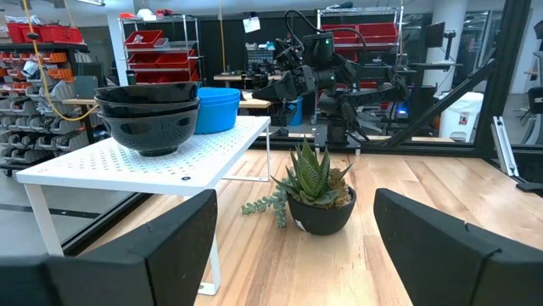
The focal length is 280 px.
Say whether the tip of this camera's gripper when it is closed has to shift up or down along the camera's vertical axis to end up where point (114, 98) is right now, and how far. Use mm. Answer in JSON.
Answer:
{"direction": "up", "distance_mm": 79}

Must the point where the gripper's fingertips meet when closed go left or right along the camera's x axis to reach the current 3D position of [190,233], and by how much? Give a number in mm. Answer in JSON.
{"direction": "left", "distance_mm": 34}

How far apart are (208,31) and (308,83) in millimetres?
4508

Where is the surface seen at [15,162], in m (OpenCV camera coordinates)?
(-2.860, 0.076, 3.011)

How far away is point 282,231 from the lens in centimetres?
42.7

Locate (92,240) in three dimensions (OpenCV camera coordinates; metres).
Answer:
(-0.287, 0.134, 0.430)

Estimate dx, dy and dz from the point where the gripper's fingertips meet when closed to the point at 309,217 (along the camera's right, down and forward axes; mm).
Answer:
(41, 68, 282)

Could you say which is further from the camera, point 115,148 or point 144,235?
point 115,148

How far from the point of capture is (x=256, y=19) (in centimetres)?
442.7

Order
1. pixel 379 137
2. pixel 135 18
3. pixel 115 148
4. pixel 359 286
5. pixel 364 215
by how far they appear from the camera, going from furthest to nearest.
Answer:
pixel 135 18 → pixel 379 137 → pixel 364 215 → pixel 115 148 → pixel 359 286

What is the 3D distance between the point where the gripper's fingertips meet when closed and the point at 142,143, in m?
0.259

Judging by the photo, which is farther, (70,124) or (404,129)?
(70,124)

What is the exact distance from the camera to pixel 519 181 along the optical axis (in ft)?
1.888

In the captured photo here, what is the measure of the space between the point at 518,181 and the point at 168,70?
445.6 centimetres

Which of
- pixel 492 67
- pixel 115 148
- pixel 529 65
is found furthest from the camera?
pixel 529 65

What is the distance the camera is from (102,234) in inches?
17.67

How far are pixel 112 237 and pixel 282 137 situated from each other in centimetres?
55.8

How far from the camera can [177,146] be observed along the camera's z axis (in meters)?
0.346

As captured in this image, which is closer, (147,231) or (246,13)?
(147,231)

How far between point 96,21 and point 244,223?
553.4cm

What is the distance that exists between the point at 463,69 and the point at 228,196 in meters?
4.485

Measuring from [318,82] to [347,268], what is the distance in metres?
0.440

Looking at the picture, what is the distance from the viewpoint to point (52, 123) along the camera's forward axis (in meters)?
2.574

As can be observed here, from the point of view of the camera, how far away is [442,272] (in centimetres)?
7.1

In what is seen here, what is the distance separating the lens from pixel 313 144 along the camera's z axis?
2.546 feet

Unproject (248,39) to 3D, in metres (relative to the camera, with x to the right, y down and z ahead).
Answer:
(-0.421, -1.913, 4.507)

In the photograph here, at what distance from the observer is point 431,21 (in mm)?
3975
